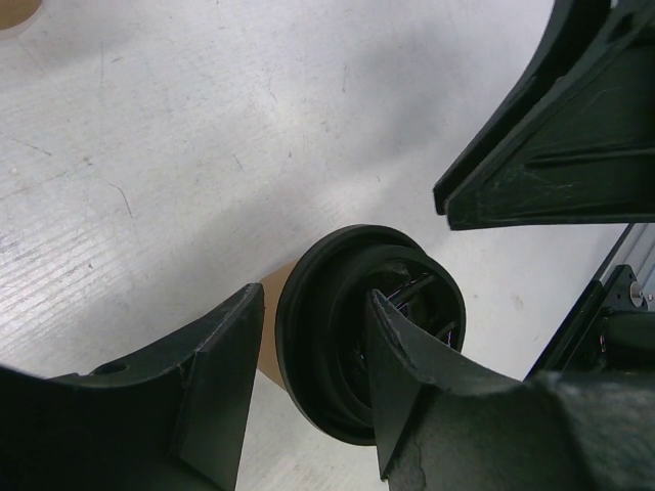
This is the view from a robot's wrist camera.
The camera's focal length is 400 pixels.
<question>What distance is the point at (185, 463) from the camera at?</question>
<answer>Around 0.073 metres.</answer>
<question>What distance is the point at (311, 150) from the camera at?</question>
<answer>Around 0.271 metres.</answer>
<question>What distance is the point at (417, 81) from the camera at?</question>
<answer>Around 0.328 metres.</answer>
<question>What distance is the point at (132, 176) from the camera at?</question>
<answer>Around 0.213 metres.</answer>
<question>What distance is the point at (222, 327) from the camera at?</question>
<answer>Around 0.100 metres.</answer>
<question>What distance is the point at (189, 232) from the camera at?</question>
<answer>Around 0.226 metres.</answer>
